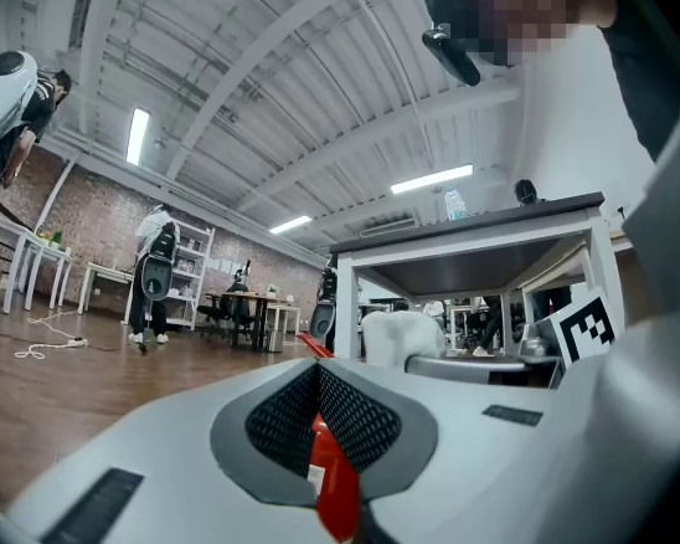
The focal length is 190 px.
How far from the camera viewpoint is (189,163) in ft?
8.550

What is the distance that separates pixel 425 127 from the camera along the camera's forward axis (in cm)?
224.3

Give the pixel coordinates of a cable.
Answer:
(52, 345)

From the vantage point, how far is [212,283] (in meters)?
3.658

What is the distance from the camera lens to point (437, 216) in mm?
4698

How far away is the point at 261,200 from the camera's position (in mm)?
3552

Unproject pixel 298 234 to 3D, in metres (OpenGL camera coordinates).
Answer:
(-1.205, 1.107, -5.280)

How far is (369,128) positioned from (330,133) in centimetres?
60.0

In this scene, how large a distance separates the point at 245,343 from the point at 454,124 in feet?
15.694

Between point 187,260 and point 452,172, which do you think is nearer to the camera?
point 452,172

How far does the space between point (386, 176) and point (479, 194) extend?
232.8 cm

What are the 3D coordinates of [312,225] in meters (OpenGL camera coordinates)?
(-0.756, 1.280, -4.980)

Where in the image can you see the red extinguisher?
(334,486)

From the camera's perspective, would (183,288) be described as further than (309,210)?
No

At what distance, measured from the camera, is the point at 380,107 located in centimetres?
198.8

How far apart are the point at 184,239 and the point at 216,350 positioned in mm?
2588

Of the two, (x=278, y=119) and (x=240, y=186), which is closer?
(x=278, y=119)

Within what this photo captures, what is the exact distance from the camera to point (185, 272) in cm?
270.3

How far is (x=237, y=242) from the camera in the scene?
433.3 cm
